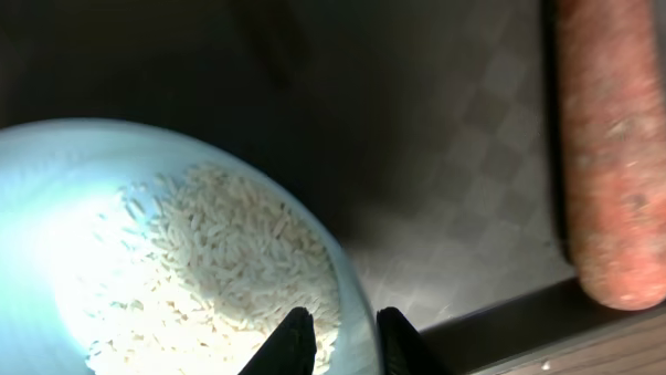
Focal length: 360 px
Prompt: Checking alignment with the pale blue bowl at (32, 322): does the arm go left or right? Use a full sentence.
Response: To grasp the pale blue bowl at (32, 322), the jaws have to slide left.

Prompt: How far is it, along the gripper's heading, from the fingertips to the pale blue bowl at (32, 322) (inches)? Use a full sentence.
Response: Measured along the approach axis, the fingertips are short of the pale blue bowl at (32, 322) by 0.4 in.

